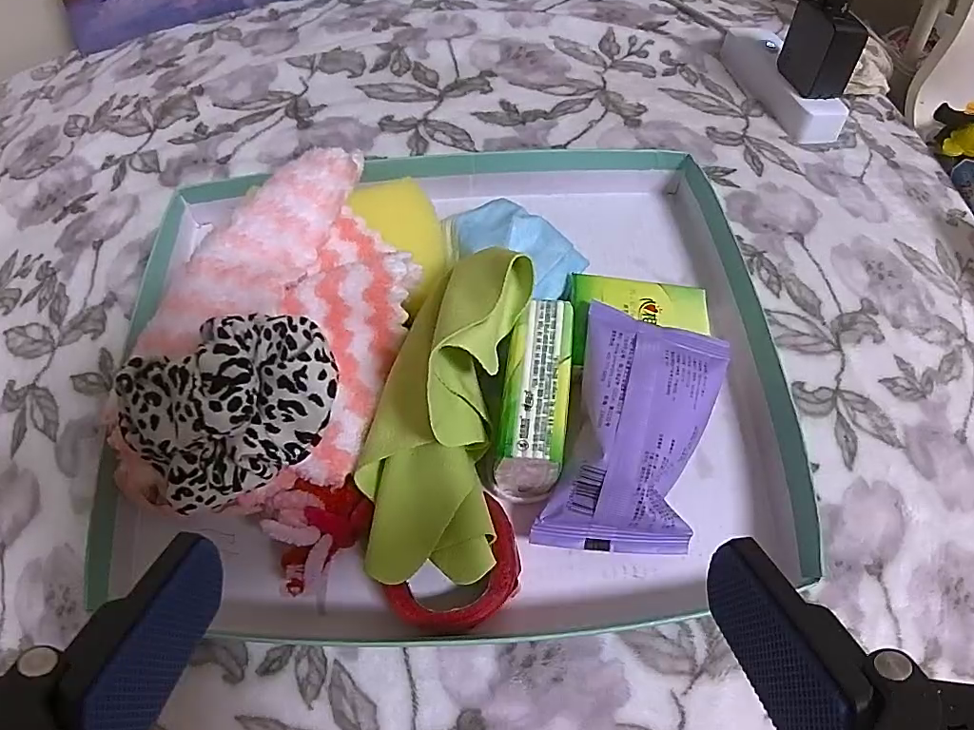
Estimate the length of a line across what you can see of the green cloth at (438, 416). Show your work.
Actual size ≈ 11.4 cm
Edges: (417, 570), (460, 262)
Size in the image = √((460 - 417)² + (570 - 262)²) = 311 px
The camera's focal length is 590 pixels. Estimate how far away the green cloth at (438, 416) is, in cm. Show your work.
Depth = focal length × actual size / size in the image = 590 × 11.4 / 311 = 21.6 cm
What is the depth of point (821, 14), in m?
0.274
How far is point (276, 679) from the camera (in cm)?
19.9
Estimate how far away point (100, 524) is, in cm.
21.1
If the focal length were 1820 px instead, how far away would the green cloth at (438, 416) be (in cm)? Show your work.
Depth = focal length × actual size / size in the image = 1820 × 11.4 / 311 = 66.7 cm
